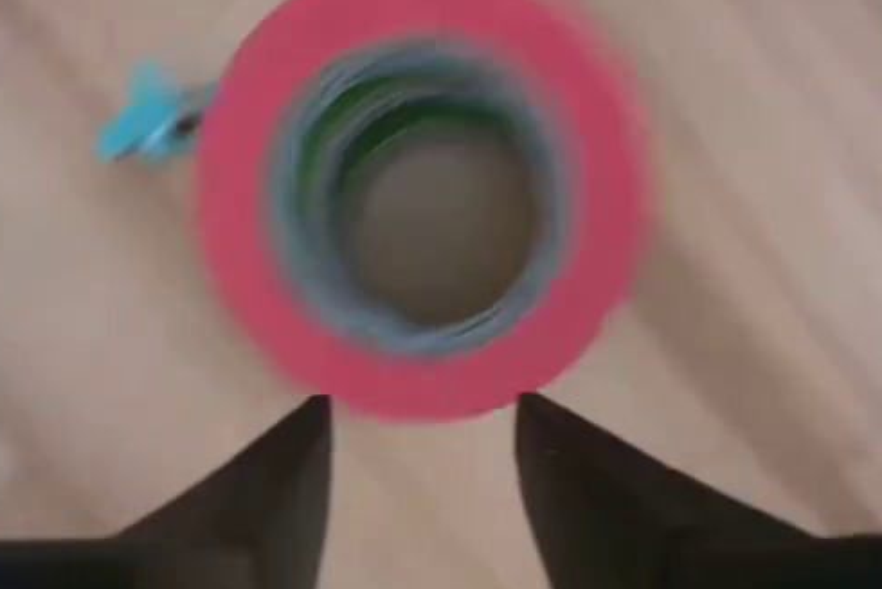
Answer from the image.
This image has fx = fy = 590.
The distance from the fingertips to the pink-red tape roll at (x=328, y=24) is eleven centimetres.
